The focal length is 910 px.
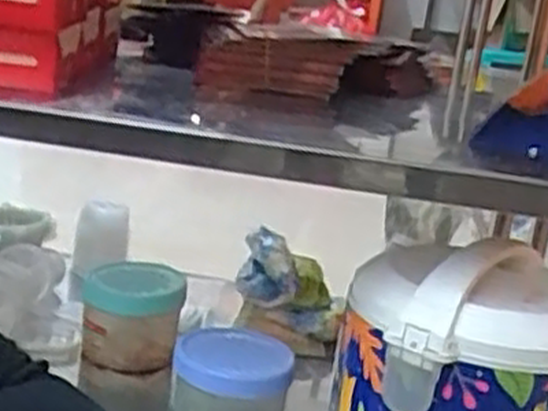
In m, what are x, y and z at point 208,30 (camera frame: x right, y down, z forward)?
(-0.076, -0.203, 1.060)

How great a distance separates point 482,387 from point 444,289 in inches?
3.74

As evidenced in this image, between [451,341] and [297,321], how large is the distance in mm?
458

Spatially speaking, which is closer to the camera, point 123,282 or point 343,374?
point 343,374

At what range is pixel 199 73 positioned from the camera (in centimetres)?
98.9

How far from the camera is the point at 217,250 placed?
73.65 inches

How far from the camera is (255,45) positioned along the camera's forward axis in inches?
38.81

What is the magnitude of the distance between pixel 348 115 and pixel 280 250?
25.7 centimetres

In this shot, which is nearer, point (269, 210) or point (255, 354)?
point (255, 354)

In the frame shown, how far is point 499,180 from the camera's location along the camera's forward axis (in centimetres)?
77.1

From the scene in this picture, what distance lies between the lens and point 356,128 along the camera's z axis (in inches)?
41.82

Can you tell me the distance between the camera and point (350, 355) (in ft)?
2.907

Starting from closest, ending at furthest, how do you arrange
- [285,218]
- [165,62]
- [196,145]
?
[196,145] → [165,62] → [285,218]

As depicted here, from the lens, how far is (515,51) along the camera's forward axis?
2.416m

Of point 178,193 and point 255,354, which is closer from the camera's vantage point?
point 255,354

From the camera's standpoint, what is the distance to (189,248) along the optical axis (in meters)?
1.893

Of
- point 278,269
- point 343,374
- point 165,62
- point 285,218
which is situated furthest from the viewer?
point 285,218

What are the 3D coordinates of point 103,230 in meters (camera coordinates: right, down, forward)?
(-0.244, 0.036, 1.293)

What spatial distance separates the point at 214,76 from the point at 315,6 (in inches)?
71.71

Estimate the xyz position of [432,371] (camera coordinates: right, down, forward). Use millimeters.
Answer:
(137, 145, 791)

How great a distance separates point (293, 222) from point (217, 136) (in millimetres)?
999

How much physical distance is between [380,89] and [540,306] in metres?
0.367

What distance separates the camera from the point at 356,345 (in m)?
0.872
